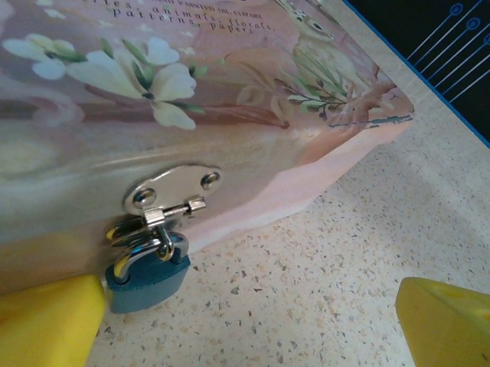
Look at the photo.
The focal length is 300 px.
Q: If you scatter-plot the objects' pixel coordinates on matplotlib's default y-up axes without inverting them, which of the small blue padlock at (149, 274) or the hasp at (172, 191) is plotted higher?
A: the small blue padlock
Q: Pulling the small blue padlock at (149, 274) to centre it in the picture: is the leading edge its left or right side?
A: right
